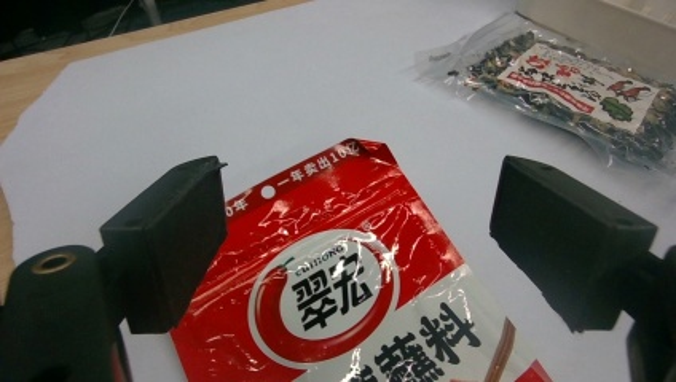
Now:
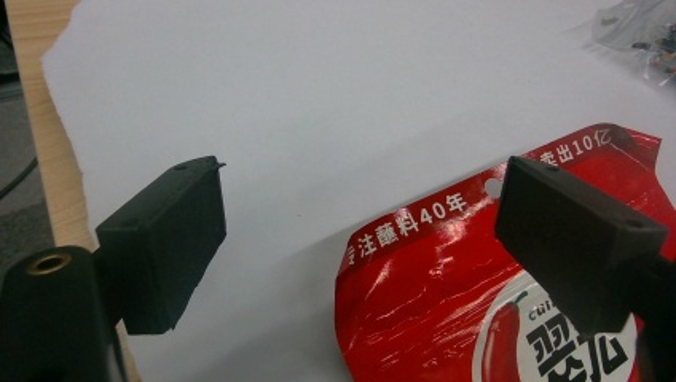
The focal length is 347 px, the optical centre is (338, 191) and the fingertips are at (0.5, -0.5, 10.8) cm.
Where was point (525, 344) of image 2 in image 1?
[289, 291]
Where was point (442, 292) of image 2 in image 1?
[231, 263]
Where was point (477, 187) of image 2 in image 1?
[256, 192]
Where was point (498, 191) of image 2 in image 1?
[271, 194]
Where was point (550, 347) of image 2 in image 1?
[310, 292]
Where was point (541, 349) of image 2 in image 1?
[302, 293]
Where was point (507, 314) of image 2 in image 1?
[277, 273]
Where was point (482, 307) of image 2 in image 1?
[258, 269]
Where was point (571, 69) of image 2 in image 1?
[400, 98]
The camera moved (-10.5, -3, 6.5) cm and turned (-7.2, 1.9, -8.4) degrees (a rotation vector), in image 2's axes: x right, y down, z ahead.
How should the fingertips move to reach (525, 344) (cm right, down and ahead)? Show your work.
Match in image 1: (289, 291)
Lens distortion: small
With the camera's turn undone = (289, 291) rotated by (7.2, -1.9, 8.4) degrees = (268, 237)
Shift in x = 268 - 525 = -257 px
Pixels from centre = 268 - 338 = -70 px
Depth = (focal length * move right - pixels from centre * move ahead) / shift = (347 * (-10.5) - (-70) * 6.5) / (-257) = (-3643.5 - (-455)) / (-257) = -3188.5 / (-257) = 12.4 cm
Right of the camera = (x - centre x) * depth / focal length = (525 - 338) * 12.4 / 347 = 6.7 cm
Down from the camera = (y - centre y) * depth / focal length = (344 - 191) * 12.4 / 347 = 5.5 cm
Offset = (right, down, depth) - fingertips = (6.7, 5.5, 12.4) - (0.5, -0.5, 10.8) = (6.2, 6.0, 1.6) cm
Between the fingers? no
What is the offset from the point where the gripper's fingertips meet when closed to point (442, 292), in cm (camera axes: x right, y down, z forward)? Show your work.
Match in image 1: (231, 263)
Lens distortion: small
With the camera's turn undone = (231, 263) rotated by (7.2, -1.9, 8.4) degrees = (214, 202)
Shift in x = 214 - 442 = -228 px
Pixels from centre = 214 - 338 = -124 px
Depth = (focal length * move right - pixels from centre * move ahead) / shift = (347 * (-10.5) - (-124) * 6.5) / (-228) = (-3643.5 - (-806)) / (-228) = -2837.5 / (-228) = 12.4 cm
Right of the camera = (x - centre x) * depth / focal length = (442 - 338) * 12.4 / 347 = 3.7 cm
Down from the camera = (y - centre y) * depth / focal length = (292 - 191) * 12.4 / 347 = 3.6 cm
Offset = (right, down, depth) - fingertips = (3.7, 3.6, 12.4) - (0.5, -0.5, 10.8) = (3.2, 4.1, 1.6) cm
Between the fingers? no
